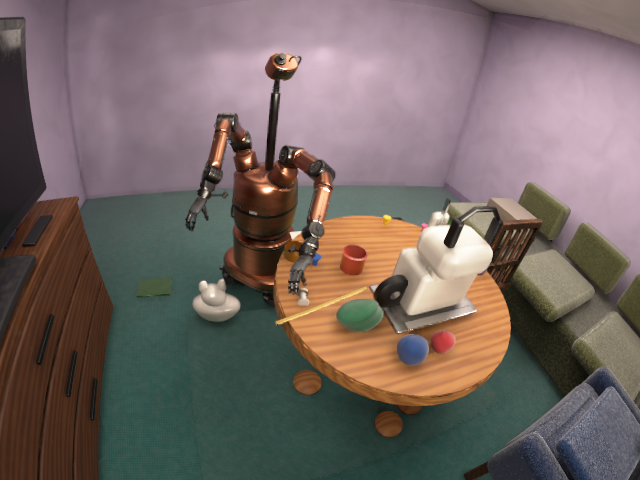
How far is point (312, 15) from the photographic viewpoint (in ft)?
8.12

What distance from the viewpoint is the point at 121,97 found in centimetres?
235.2

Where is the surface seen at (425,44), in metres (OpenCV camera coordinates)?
(1.221, -2.263, 2.948)

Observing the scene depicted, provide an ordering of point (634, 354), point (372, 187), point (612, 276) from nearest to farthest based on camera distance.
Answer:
point (634, 354)
point (612, 276)
point (372, 187)

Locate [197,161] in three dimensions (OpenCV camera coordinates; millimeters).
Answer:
(-1300, -833, 3040)

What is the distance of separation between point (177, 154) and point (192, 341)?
6.746ft

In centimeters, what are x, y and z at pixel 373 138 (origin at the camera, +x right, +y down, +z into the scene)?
(64.0, -121.5, 353.5)

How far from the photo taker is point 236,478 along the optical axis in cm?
111.6

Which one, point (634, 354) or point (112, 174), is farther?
point (112, 174)

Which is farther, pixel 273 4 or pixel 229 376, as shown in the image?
pixel 273 4

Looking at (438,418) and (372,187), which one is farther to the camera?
(372,187)

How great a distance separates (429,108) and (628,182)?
98.43 inches

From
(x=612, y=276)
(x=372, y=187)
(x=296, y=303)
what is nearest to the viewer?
(x=296, y=303)

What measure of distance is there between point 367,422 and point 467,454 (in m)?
0.63

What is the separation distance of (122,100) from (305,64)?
1.87 meters

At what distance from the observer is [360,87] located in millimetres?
3095

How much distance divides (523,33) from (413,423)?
4.08 meters

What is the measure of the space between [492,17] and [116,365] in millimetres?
5208

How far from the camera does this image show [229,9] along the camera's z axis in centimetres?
221.6

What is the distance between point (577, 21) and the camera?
1732 mm

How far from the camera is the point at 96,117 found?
235.5 cm

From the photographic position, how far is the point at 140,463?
41.37 inches

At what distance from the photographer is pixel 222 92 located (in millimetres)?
2698
